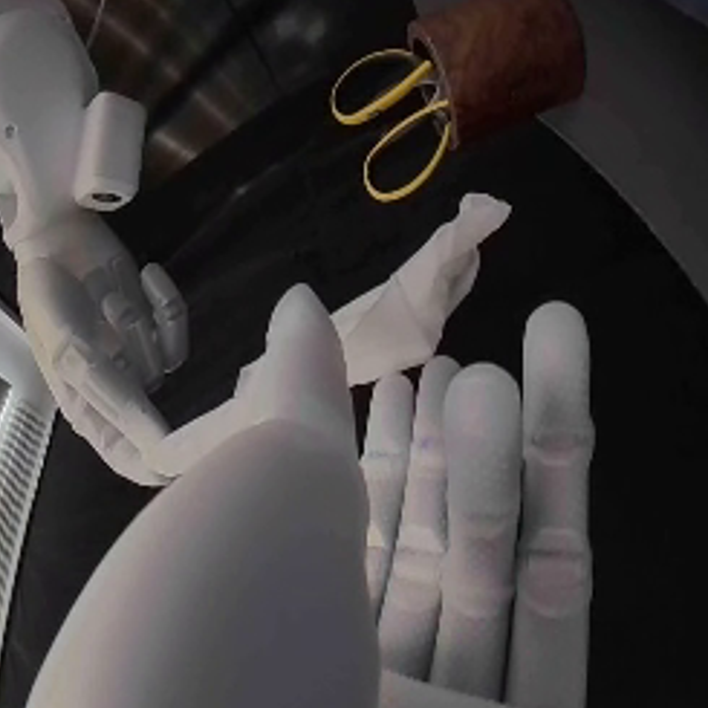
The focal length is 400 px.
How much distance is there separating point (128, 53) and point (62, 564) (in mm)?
1046

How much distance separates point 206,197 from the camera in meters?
1.031

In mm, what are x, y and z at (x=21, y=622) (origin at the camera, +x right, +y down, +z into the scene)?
(-919, 556, 706)

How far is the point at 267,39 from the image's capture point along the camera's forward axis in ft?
2.794

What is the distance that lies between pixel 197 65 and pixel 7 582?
1293 mm

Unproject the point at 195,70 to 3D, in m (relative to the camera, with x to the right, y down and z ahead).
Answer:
(-0.356, -0.582, 0.857)

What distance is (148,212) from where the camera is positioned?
101.4cm

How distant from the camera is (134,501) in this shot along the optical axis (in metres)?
0.696

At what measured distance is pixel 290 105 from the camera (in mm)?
945

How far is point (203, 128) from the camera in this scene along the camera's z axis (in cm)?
94.4

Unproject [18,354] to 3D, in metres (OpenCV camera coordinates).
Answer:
(-1.140, -0.068, 1.045)

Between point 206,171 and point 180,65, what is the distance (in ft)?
0.789

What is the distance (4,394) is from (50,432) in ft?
0.649

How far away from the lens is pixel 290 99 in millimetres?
940

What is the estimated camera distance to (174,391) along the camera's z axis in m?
0.786

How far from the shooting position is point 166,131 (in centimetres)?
92.3
